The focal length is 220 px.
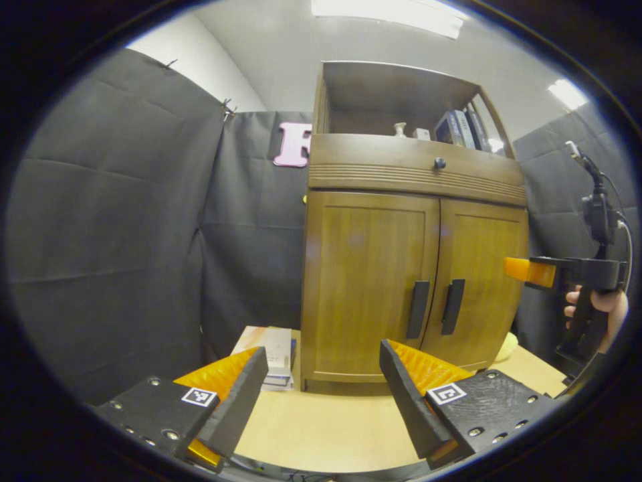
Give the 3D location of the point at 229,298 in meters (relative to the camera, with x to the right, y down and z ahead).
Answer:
(-0.136, 0.096, 0.287)

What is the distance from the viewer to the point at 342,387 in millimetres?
156

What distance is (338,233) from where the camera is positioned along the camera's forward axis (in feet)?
0.424

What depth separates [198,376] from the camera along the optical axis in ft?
0.233

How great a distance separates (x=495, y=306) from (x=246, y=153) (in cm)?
37.3

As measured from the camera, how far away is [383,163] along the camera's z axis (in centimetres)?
12.5

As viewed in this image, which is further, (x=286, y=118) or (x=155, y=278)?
(x=286, y=118)

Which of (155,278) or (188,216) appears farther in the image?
(188,216)

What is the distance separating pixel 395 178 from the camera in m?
0.124

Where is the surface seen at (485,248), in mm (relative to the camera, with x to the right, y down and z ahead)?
(115, 5, 116)

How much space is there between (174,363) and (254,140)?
39.9cm

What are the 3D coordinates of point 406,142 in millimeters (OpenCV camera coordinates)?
(58, -77, 123)

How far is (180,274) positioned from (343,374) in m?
0.227

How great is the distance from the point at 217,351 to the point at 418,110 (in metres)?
0.509

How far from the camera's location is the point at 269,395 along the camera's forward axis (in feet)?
0.441

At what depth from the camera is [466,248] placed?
11.8 centimetres

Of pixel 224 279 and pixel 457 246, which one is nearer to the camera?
pixel 457 246

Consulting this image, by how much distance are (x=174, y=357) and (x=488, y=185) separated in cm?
39.8

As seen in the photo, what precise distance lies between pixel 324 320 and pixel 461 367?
0.431 ft

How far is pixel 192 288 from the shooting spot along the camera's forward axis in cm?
24.4

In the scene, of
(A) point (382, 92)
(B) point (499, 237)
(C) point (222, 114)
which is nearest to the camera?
(B) point (499, 237)

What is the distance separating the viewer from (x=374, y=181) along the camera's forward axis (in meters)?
0.125

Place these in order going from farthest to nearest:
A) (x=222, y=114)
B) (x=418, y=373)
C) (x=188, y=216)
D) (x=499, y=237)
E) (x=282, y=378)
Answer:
(x=222, y=114), (x=188, y=216), (x=282, y=378), (x=499, y=237), (x=418, y=373)
